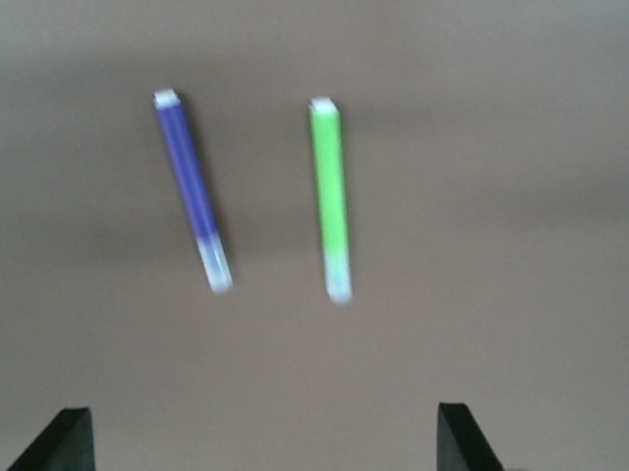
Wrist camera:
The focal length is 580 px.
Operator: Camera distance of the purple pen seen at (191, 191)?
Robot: approx. 36.6 centimeters
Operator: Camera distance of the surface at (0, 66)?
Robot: approx. 34.3 centimeters
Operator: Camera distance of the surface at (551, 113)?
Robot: approx. 35.3 centimeters
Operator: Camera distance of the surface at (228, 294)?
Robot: approx. 40.3 centimeters
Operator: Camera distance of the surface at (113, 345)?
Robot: approx. 41.9 centimeters
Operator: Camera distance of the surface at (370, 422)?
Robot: approx. 44.3 centimeters
